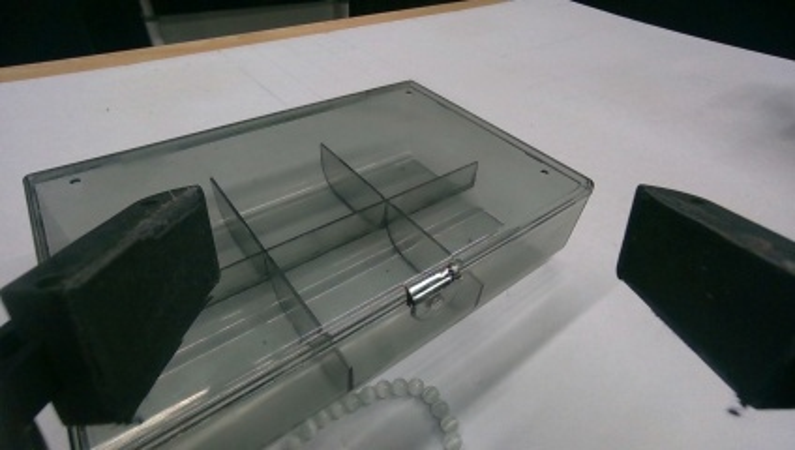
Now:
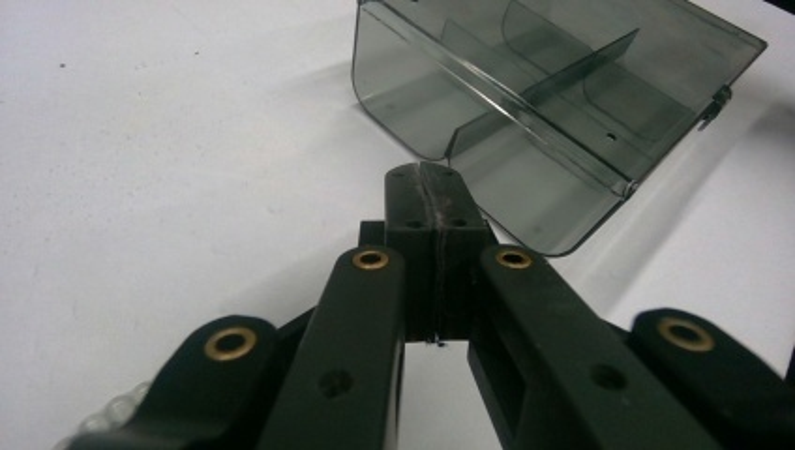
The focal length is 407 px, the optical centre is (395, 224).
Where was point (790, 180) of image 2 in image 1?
out of view
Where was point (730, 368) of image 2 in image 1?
on the gripper
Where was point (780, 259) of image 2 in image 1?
out of view
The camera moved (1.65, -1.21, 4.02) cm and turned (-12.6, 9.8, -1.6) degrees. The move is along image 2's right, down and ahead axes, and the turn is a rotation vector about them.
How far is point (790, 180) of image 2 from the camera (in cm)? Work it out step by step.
In image 1: out of view, so can't triangulate
Depth ≈ 23.2 cm
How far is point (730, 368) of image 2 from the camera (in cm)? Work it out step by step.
In image 1: it moves with the camera, so can't triangulate
Depth ≈ 5.4 cm
